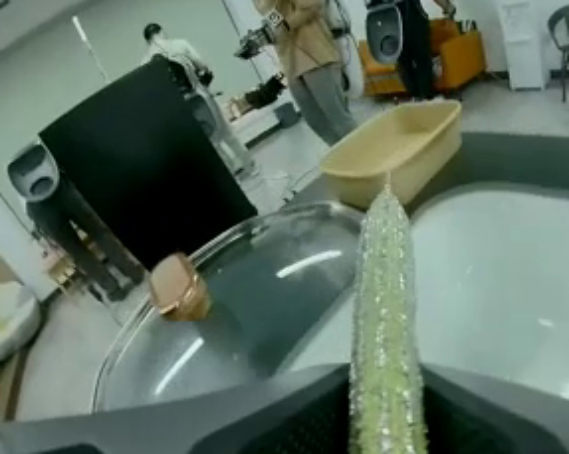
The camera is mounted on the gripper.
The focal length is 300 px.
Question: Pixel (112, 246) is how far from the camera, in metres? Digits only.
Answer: 2.285

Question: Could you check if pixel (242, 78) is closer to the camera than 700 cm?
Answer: yes

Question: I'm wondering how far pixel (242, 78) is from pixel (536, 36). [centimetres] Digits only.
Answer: 366.5

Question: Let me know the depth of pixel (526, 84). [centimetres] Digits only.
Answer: 184.3

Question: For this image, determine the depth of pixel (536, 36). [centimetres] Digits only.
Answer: 153.1

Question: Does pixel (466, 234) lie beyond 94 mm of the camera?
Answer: yes

